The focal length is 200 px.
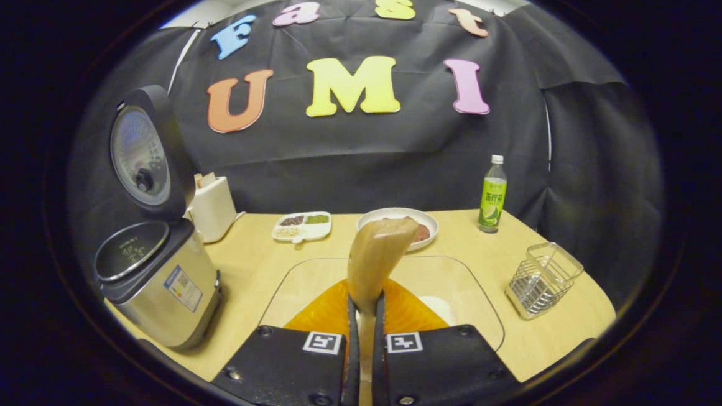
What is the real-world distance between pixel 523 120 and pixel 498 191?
58.4 centimetres

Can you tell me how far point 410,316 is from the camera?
8.7 centimetres

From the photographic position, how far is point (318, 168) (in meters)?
0.70

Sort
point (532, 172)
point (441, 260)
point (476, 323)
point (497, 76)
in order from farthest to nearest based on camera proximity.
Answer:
point (532, 172)
point (497, 76)
point (441, 260)
point (476, 323)

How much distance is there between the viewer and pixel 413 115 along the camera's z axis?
647mm

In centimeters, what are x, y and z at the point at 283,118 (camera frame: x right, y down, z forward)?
(-28.4, -34.8, 63.0)

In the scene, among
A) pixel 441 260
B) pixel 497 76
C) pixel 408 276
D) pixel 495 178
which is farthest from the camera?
pixel 497 76

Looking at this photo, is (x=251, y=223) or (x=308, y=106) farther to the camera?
(x=308, y=106)

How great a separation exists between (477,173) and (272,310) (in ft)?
2.73

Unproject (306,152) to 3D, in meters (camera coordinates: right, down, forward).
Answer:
(-0.195, -0.205, 0.675)

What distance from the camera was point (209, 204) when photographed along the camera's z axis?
40.9 cm

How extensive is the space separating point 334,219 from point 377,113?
44.5cm

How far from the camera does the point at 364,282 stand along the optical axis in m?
0.10

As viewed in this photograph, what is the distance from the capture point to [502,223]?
0.48 metres

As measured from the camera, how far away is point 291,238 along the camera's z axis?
0.46 m

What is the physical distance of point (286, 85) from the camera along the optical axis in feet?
1.94

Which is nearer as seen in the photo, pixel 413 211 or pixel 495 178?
pixel 495 178

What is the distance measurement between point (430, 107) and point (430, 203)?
42.1cm

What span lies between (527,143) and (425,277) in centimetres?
83.9

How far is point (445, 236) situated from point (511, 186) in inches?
22.10

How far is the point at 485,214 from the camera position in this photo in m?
0.44

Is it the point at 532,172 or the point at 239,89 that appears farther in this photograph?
the point at 532,172

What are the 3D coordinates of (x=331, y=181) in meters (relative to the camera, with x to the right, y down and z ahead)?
(-0.108, -0.086, 0.715)
